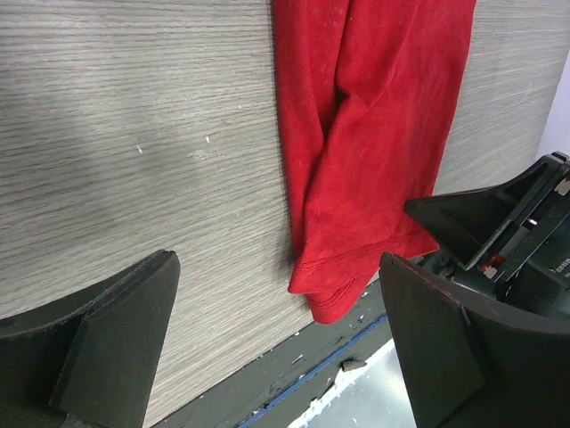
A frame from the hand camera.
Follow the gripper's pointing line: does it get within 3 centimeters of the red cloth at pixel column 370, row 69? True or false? false
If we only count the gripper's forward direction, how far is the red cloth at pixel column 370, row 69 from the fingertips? 13.2 centimeters
